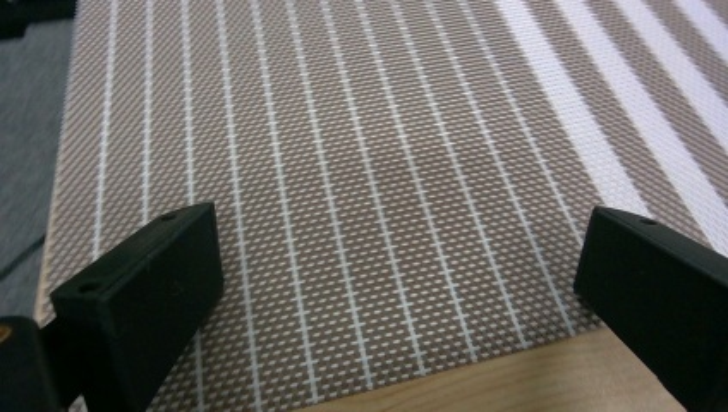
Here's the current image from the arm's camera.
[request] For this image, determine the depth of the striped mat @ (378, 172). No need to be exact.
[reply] The striped mat @ (378, 172) sits 4 inches from the camera.
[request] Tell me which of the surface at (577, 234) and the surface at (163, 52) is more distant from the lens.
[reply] When the surface at (577, 234) and the surface at (163, 52) are compared by camera distance, the farther is the surface at (163, 52).
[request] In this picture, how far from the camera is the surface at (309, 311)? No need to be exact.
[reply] Measured from the camera, the surface at (309, 311) is 4 inches away.
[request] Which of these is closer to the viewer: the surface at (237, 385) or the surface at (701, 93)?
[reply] In the comparison between the surface at (237, 385) and the surface at (701, 93), the closer to the camera is the surface at (237, 385).
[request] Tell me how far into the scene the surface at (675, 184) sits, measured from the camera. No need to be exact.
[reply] From the viewpoint of this photo, the surface at (675, 184) is 4 inches away.
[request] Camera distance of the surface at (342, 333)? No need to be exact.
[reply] Relative to the camera, the surface at (342, 333) sits at a depth of 4 inches.
